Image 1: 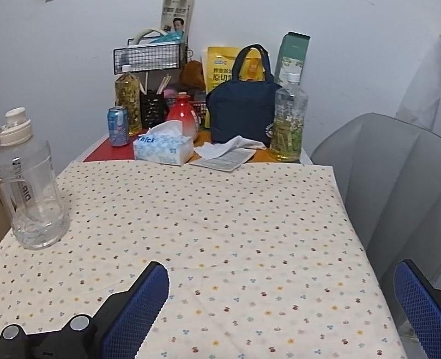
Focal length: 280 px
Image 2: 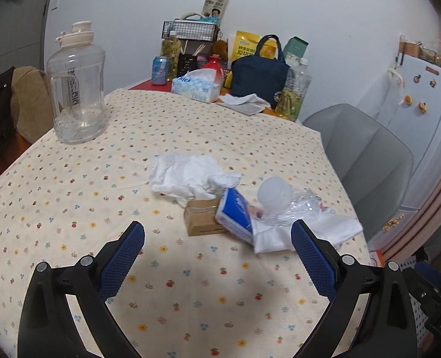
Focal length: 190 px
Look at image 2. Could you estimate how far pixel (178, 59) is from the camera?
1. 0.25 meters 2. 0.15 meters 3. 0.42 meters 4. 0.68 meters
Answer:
4
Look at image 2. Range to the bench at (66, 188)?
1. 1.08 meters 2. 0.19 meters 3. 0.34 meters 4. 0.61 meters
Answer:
2
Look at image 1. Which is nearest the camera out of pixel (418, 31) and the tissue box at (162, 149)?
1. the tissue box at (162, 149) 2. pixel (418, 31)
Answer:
1
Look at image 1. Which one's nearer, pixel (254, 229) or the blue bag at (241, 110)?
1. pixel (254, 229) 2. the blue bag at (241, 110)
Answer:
1
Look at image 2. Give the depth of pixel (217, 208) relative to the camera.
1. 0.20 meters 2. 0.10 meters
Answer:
1
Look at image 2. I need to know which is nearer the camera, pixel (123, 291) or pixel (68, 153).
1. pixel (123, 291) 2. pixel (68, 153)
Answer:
1
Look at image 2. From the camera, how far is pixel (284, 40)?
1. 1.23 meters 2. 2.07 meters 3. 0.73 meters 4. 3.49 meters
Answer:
3
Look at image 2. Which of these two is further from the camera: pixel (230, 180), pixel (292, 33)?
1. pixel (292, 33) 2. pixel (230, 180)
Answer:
1
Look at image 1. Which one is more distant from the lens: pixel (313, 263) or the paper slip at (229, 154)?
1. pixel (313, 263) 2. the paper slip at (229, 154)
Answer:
2
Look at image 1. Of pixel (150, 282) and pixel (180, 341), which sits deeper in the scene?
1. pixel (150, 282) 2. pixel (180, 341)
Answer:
2
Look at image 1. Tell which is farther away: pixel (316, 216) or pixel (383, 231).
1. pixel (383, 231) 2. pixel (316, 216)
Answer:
1
